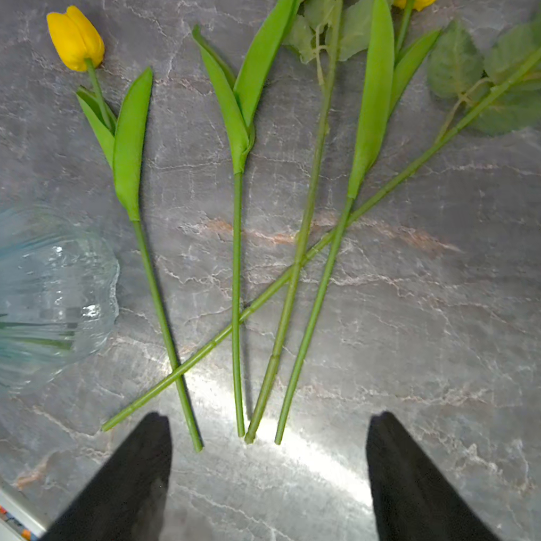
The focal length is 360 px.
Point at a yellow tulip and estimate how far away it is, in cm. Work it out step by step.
Location: (76, 39)
Edge pixels: (56, 48), (95, 29)
Span in pixels = √((95 − 56)² + (48 − 29)²) = 43 px
Real span ≈ 3.2 cm
Depth = focal length × real span / span in pixels = 360 × 3.2 / 43 = 26.8 cm
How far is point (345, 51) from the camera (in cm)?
23.2
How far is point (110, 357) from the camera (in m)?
0.275
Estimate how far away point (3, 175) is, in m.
0.310
